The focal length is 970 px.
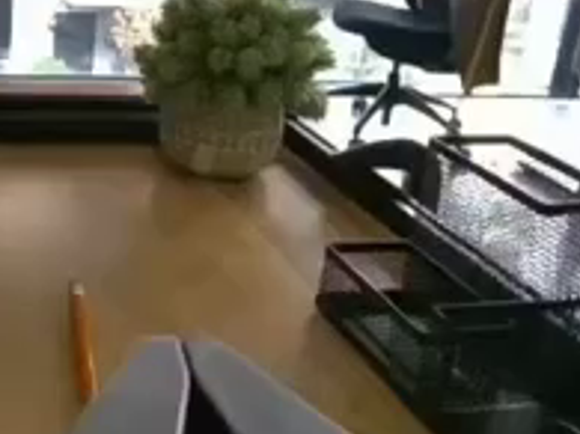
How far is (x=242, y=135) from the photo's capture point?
0.71m

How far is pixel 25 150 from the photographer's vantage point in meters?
0.72

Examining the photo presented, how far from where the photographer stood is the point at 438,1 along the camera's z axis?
3.33 metres

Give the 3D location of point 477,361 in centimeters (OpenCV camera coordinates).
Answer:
(8.3, 6.6, 46.8)

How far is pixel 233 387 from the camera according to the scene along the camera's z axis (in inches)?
3.57

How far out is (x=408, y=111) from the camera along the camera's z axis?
364.2 centimetres

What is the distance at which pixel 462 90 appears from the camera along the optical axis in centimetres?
335.0

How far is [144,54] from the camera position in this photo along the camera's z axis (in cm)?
71.2

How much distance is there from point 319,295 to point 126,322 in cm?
11.6

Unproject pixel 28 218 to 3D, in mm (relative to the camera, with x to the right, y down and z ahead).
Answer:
(-169, 1, 608)

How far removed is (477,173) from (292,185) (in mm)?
234

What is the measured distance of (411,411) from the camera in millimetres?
474

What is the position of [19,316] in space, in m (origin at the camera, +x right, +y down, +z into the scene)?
(-0.141, 0.052, 0.490)

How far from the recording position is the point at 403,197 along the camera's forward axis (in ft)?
2.32

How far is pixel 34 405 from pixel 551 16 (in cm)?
388.9

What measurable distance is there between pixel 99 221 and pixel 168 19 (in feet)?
0.55

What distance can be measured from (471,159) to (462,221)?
0.117ft

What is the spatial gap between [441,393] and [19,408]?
19.2 centimetres
